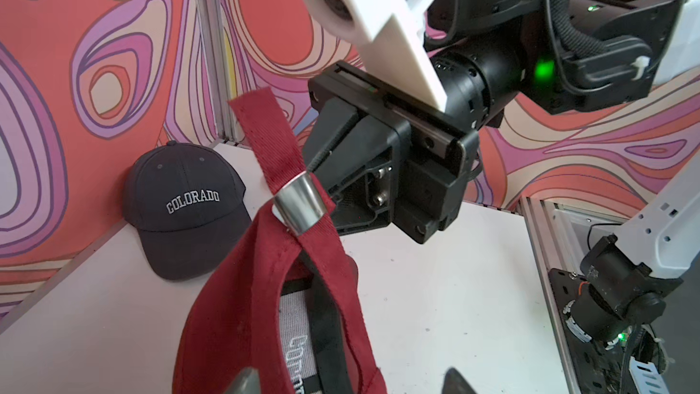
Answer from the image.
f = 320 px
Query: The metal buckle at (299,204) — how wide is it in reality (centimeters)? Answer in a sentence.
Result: The metal buckle at (299,204) is approximately 2.0 cm in width.
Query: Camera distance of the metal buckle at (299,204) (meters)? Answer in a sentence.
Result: The metal buckle at (299,204) is at a depth of 0.141 m.
